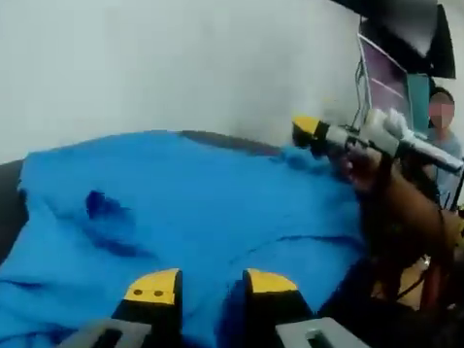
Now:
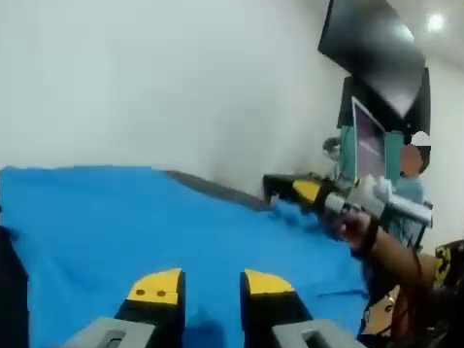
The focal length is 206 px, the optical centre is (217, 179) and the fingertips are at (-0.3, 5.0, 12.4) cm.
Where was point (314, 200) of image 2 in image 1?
[314, 134]
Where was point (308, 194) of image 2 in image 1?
[307, 128]
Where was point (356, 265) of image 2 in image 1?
[357, 208]
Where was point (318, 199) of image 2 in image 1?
[319, 133]
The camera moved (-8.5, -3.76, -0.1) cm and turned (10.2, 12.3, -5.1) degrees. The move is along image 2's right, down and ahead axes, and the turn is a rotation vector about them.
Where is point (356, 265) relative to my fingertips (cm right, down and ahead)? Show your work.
Match in image 1: (357, 208)
Lens distortion: too large to triangulate
Depth ≈ 22.5 cm
Right of the camera ≈ 19.7 cm
Down from the camera ≈ 12.2 cm
Offset = (right, down, depth) − fingertips = (19.7, 12.2, 22.5) − (-0.3, 5.0, 12.4) = (20.0, 7.2, 10.1) cm
Between the fingers? no
